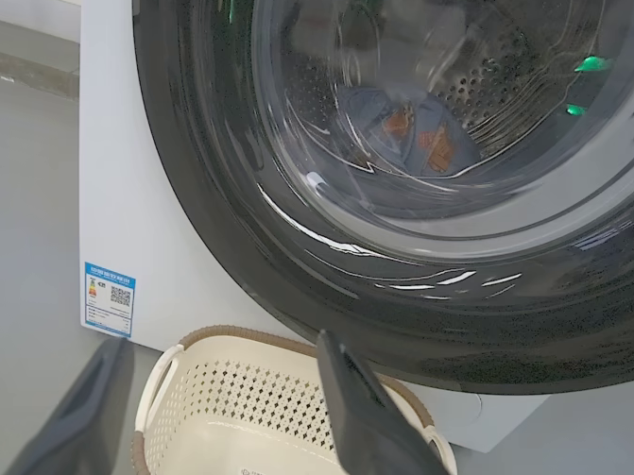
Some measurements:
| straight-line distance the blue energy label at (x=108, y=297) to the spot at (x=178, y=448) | 0.200 meters. |
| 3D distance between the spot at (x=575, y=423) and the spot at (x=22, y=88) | 1.354 meters. |
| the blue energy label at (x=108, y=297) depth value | 0.541 meters. |
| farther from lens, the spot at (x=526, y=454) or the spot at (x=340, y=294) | The spot at (x=526, y=454). |
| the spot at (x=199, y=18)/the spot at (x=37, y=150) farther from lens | The spot at (x=37, y=150). |
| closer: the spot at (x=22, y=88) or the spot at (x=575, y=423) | The spot at (x=575, y=423). |
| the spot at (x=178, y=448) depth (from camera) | 0.502 meters. |
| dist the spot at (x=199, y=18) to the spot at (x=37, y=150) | 0.721 meters. |
